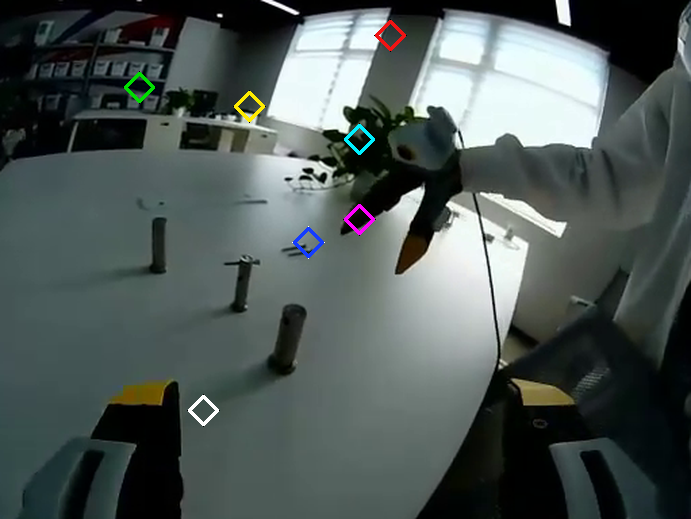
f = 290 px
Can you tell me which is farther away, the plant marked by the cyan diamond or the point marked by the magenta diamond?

plant marked by the cyan diamond

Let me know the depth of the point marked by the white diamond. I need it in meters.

0.176

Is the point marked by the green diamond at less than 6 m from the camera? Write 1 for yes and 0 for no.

1

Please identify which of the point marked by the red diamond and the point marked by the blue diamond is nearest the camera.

point marked by the blue diamond

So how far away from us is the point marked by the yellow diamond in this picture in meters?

4.387

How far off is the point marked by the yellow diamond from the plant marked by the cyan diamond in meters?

4.594

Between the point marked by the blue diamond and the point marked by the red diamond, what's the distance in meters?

3.269

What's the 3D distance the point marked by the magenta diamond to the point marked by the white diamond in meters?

0.304

